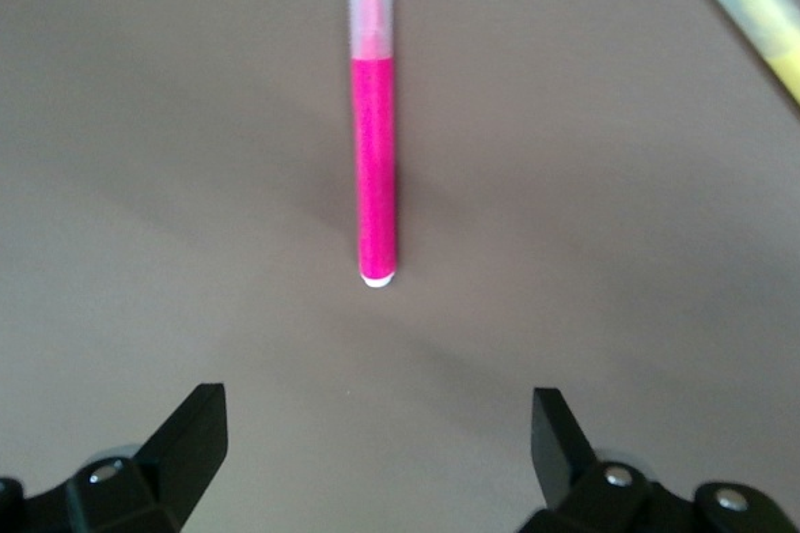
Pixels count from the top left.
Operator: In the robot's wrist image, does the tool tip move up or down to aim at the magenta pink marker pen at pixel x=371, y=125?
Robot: up
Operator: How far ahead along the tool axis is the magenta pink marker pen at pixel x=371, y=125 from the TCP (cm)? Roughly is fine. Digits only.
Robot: 5
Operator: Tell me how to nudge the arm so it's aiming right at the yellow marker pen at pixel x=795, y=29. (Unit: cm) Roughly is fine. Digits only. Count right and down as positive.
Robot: 13, -12
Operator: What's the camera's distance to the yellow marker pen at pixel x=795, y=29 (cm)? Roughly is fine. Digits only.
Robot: 17
